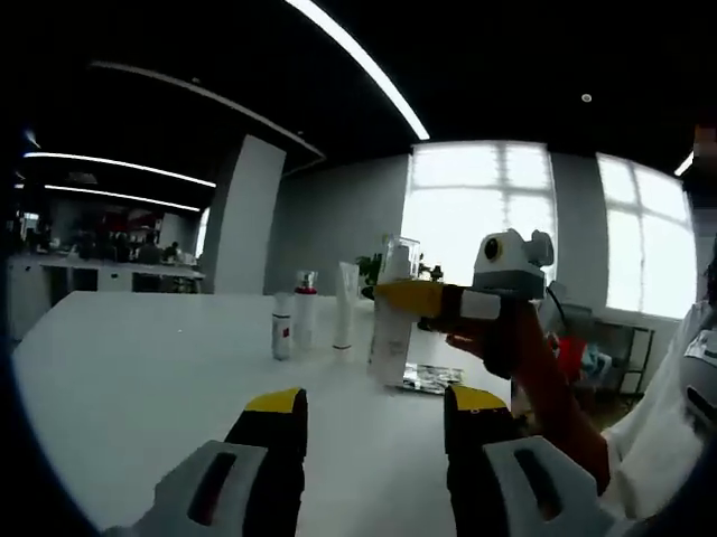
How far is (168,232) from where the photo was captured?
3413mm

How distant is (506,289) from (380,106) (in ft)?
8.897

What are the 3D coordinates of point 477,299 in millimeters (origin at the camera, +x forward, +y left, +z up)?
(167, -82, -12)

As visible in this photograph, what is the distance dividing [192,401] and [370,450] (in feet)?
0.703

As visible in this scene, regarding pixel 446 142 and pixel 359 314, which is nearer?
pixel 359 314

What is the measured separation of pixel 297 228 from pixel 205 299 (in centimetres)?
290.6

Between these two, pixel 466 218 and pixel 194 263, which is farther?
pixel 194 263

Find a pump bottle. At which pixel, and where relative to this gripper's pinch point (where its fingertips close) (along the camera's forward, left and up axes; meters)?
(392, 324), offset (0.059, -0.020, 0.018)

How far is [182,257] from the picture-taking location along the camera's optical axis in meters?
3.386

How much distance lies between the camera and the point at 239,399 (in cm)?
23.8

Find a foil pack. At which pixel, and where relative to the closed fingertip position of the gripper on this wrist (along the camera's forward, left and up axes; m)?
(429, 378), offset (0.257, -0.106, -0.116)

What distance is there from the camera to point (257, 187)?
2.629 meters

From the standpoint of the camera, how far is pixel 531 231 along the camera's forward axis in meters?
1.945

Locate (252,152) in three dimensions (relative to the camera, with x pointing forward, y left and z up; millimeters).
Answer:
(2445, 1509, 1675)

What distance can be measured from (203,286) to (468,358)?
10.148 feet

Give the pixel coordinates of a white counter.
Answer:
[134,369]

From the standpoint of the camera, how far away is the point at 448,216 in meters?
2.388

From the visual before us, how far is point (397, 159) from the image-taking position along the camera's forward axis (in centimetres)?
267.2

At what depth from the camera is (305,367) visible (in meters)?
0.385
